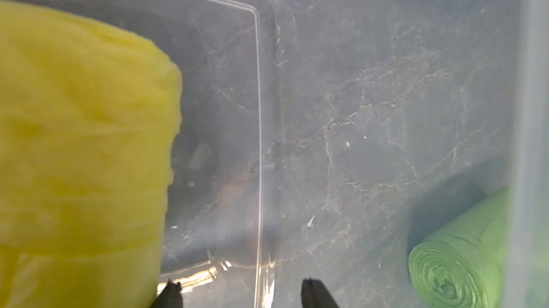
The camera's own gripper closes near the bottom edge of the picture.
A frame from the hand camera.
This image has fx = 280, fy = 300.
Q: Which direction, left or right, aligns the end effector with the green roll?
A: right
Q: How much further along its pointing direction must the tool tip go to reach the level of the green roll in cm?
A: 6.3 cm
